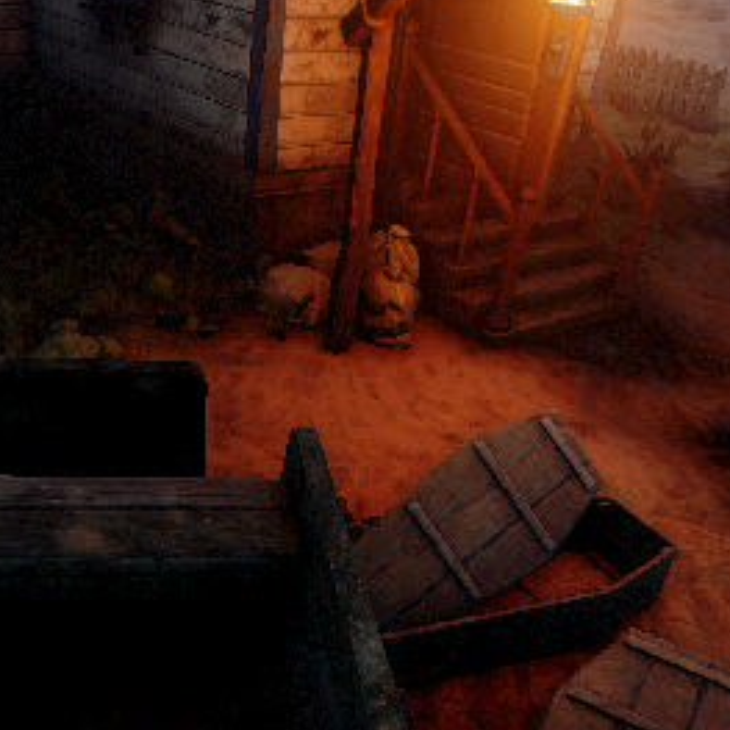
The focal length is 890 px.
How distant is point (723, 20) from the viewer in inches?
1317

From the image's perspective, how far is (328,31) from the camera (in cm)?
716

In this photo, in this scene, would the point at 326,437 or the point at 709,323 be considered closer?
the point at 326,437

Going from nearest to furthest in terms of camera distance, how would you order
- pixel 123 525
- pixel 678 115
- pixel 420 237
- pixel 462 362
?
pixel 123 525
pixel 462 362
pixel 420 237
pixel 678 115

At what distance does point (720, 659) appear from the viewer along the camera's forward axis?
4208 mm

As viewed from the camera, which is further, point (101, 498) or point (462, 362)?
point (462, 362)

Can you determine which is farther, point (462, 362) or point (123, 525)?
point (462, 362)

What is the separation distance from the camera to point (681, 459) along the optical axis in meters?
6.00

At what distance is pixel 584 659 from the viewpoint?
13.2 feet

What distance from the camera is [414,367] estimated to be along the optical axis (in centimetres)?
672

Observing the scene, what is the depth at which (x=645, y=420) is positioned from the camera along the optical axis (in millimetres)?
6448

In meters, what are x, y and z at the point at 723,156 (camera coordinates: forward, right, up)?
(15.21, 5.40, 2.96)

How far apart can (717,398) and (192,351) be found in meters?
3.90

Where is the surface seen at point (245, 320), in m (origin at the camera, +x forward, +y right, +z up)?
(7.17, -0.97, 0.29)

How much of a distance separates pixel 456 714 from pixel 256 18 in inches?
202

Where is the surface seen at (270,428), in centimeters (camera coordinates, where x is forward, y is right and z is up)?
(564, -61, -43)

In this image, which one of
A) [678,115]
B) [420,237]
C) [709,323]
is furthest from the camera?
[678,115]

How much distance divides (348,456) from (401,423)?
62 cm

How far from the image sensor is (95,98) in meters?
8.84

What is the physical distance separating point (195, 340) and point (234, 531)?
4.79 metres

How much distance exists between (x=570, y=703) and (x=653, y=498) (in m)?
2.48

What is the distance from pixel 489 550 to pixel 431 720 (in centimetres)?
93

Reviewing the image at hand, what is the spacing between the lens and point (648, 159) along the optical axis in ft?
46.4
